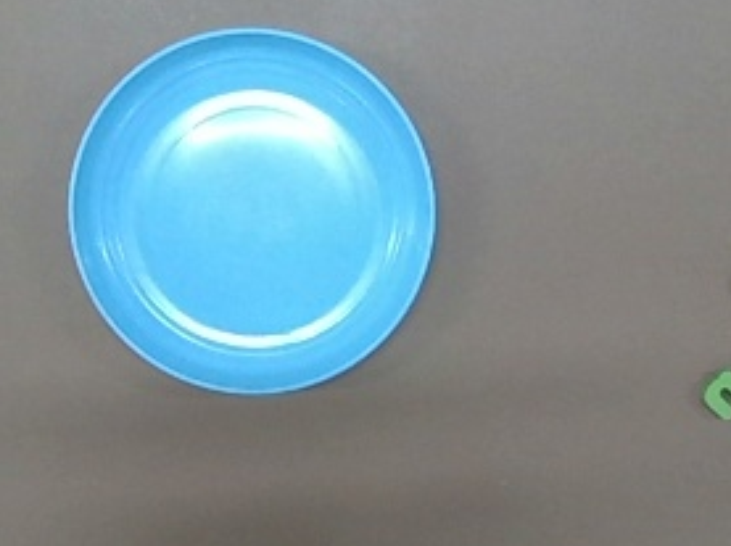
Prompt: Tell me the width of the blue plate located at (252, 212) in the real world.
A: 0.20 m
B: 0.40 m
Response: A

